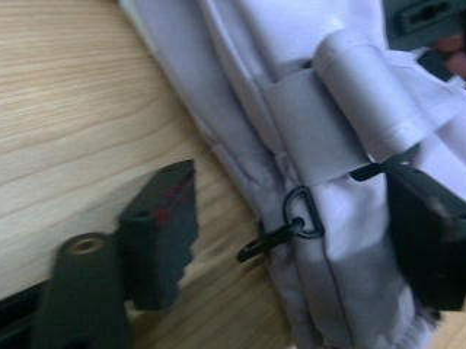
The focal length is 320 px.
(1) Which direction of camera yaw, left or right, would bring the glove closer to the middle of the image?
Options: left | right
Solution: right
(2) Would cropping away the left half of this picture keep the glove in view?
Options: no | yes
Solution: yes
